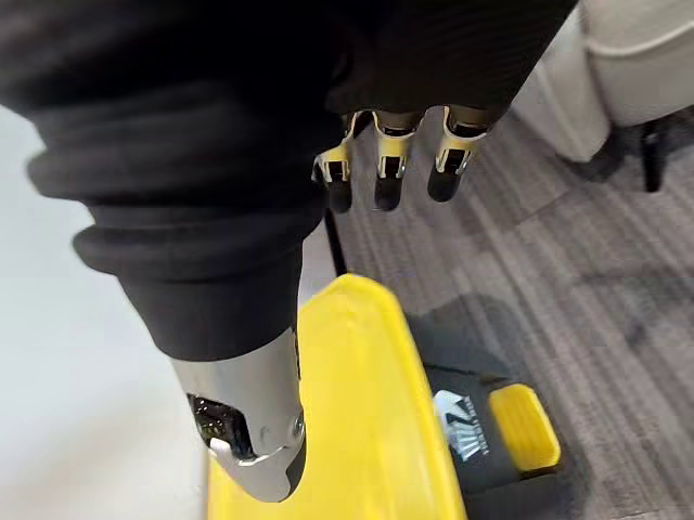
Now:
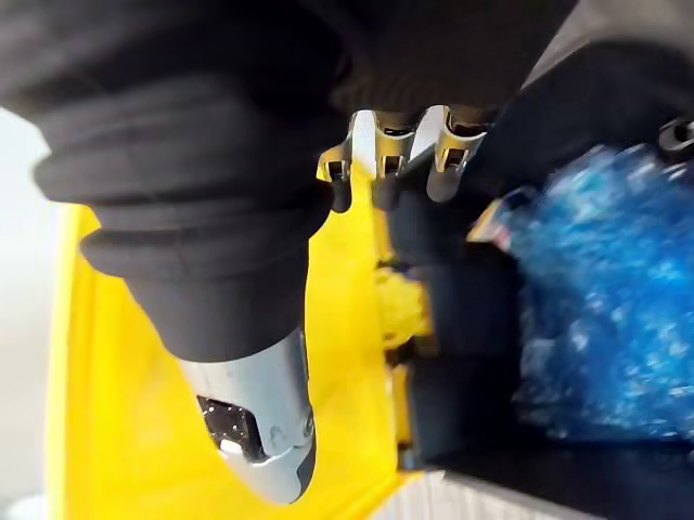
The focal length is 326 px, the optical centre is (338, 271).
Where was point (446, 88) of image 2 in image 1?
on the gripper
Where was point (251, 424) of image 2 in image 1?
on the gripper
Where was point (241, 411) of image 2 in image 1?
on the gripper
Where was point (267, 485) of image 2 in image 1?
on the gripper
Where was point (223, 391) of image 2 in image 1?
on the gripper
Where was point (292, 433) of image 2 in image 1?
on the gripper
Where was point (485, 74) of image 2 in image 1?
on the gripper
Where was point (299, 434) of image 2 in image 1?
on the gripper
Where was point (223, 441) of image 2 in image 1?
on the gripper
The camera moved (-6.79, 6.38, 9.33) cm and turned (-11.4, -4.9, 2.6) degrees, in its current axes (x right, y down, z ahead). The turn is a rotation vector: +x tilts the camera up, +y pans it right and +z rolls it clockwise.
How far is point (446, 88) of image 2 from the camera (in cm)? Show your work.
Same point in image 1: it moves with the camera, so can't triangulate
Depth ≈ 7.0 cm
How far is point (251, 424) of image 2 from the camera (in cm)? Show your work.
Same point in image 1: it moves with the camera, so can't triangulate
Depth ≈ 6.6 cm
